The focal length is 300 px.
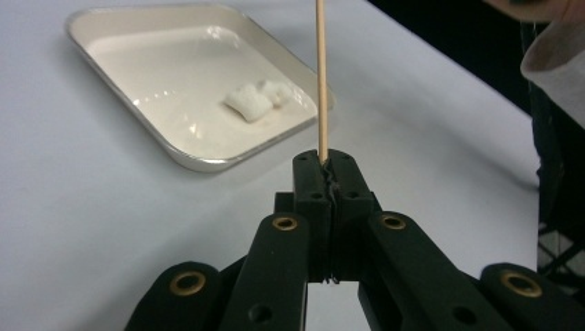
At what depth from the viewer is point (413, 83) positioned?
1.221 ft

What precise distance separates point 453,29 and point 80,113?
0.617 metres

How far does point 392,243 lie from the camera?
0.211 feet

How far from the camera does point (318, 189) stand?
8.5 centimetres

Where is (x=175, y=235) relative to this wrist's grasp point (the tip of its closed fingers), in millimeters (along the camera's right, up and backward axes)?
(-67, -27, -34)

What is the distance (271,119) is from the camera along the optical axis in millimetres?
226

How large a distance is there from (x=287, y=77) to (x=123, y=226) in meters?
0.183

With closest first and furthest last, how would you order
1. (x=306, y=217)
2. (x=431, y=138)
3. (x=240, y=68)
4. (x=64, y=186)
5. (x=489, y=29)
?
1. (x=306, y=217)
2. (x=64, y=186)
3. (x=240, y=68)
4. (x=431, y=138)
5. (x=489, y=29)

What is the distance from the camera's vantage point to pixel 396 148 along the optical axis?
26.8cm

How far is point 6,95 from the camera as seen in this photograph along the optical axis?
16.0cm

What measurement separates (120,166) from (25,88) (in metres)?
0.073

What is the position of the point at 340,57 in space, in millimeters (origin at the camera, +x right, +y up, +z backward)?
(54, 124, -341)

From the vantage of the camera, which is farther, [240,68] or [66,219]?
[240,68]

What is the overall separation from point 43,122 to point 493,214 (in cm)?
33.3

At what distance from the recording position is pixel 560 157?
0.312 m

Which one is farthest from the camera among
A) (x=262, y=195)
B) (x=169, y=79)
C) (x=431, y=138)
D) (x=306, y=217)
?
(x=431, y=138)

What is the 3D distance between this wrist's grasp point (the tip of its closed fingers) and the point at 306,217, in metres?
0.035

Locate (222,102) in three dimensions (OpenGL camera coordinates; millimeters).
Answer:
(-51, 46, -218)

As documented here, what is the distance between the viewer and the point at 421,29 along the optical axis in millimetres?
595

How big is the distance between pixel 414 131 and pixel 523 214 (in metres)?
0.127

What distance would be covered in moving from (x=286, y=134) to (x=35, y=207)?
0.134 metres

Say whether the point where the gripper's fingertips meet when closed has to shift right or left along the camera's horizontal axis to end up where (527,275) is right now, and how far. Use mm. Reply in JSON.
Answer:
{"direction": "right", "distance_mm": 36}

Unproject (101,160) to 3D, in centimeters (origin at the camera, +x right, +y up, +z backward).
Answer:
(-10.1, 0.3, -15.7)

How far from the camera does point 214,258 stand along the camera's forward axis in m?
0.147

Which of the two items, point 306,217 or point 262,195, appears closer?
point 306,217

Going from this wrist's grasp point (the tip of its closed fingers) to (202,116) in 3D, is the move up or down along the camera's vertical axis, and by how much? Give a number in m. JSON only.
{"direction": "up", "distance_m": 0.041}

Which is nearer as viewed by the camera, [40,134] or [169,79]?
[40,134]
